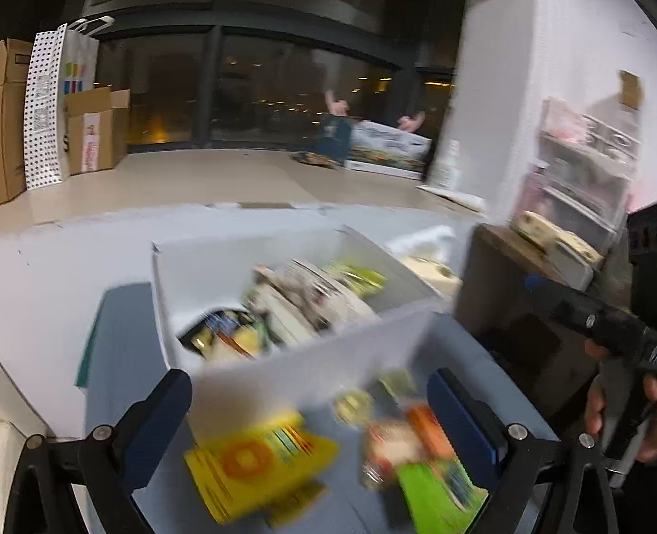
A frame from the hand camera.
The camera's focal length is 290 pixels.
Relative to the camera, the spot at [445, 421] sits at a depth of 86 millimeters.
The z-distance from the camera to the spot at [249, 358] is 188 millimeters.
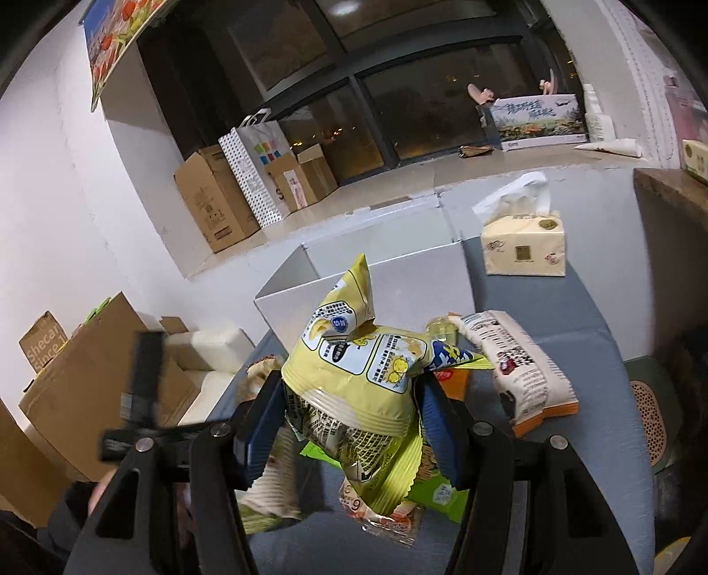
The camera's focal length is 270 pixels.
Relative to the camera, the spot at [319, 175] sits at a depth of 933 millimeters.
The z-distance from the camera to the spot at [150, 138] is 727 millimeters.
